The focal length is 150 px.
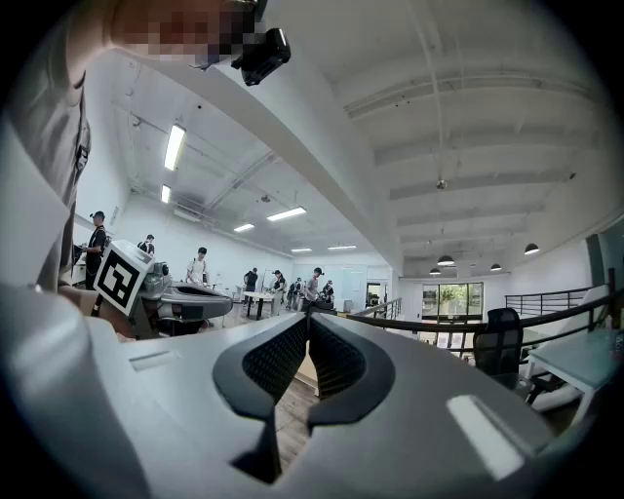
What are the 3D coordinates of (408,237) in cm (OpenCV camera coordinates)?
(423.1, -33.8, 578.2)

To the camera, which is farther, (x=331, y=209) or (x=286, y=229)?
(x=286, y=229)

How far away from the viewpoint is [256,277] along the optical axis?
19.531ft

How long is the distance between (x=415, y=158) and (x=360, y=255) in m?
4.977

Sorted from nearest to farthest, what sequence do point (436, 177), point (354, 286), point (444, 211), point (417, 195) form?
point (436, 177) < point (417, 195) < point (444, 211) < point (354, 286)

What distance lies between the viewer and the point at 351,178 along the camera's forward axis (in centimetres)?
155.6

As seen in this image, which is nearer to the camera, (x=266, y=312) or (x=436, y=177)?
(x=436, y=177)

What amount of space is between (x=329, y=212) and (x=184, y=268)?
6018mm

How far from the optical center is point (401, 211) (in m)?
4.342

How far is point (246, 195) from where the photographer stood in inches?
175.96

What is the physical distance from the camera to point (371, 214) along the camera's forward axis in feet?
7.055

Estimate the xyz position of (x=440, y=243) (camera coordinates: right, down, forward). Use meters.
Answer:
(6.057, -0.086, 5.639)

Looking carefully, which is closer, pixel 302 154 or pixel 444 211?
pixel 302 154

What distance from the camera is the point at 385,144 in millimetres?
2237

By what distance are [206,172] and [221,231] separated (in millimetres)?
3148

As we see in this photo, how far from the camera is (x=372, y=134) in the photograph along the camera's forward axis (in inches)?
82.03

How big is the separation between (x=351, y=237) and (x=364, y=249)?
2.771ft

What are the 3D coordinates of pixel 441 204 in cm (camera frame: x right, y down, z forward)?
(387.3, -122.2, 347.8)

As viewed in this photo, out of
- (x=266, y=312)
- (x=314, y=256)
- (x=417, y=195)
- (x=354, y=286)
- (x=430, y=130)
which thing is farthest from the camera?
(x=314, y=256)

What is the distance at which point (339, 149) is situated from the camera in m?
1.373

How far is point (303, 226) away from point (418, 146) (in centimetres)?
517.1

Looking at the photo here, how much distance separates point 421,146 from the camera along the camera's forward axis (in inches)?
78.72

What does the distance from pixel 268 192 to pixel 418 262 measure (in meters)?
7.848
